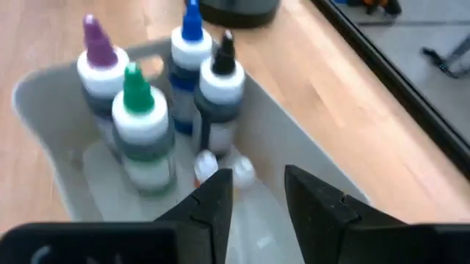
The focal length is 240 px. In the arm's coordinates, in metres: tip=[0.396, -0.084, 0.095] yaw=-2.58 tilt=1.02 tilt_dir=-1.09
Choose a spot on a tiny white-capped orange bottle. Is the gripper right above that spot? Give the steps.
Tiny white-capped orange bottle: at (206, 166)
Going straight down, the gripper lands at: (231, 232)
Offset right in the image ~ -0.024 m
Offset up in the image ~ 0.033 m
Image right, in the arm's axes = (cos(yaw), sin(yaw)) = (cos(-2.58), sin(-2.58)) = (-0.846, -0.533)
Image up, in the arm's axes = (-sin(yaw), cos(yaw)) = (0.533, -0.846)
Move = offset right * image right + offset up * image up = -0.024 * (-0.846, -0.533) + 0.033 * (0.533, -0.846) = (0.038, -0.015) m
Goal = tip + move = (0.396, -0.084) + (0.038, -0.015) = (0.434, -0.099) m
Length of the move = sqrt(0.038**2 + (-0.015)**2) = 0.041 m
Lined up (within 0.02 m)? 0.041 >= 0.02, so no
